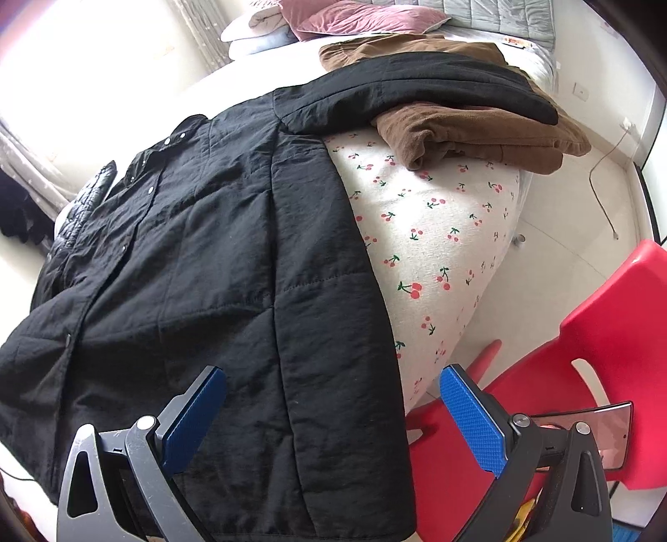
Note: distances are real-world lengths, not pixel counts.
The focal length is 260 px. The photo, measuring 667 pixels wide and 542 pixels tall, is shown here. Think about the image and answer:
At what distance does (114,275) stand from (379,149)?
1.260ft

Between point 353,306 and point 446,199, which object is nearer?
point 353,306

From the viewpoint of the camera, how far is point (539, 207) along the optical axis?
29.69 inches

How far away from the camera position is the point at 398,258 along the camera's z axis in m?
0.199

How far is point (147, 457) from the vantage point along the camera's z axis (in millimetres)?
46

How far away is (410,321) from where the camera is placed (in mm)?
179

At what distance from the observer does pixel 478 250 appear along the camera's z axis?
20.0 centimetres

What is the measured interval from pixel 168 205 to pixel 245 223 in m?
0.175

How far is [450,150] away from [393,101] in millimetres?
88

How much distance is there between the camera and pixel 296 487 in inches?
4.50

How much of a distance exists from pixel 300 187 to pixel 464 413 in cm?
23.0

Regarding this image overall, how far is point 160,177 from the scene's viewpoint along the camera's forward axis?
0.363 meters

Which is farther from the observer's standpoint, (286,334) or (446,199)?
(446,199)

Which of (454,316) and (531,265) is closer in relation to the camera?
(454,316)

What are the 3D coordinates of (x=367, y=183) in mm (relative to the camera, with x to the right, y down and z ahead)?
(32, -105, 237)

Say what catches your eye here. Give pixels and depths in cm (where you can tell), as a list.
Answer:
- folded brown garment [479, 133]: 20.0 cm
- red plastic chair [583, 350]

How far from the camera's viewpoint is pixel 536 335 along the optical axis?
0.613 metres

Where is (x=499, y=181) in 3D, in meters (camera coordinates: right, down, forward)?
(0.181, -0.119, 0.224)
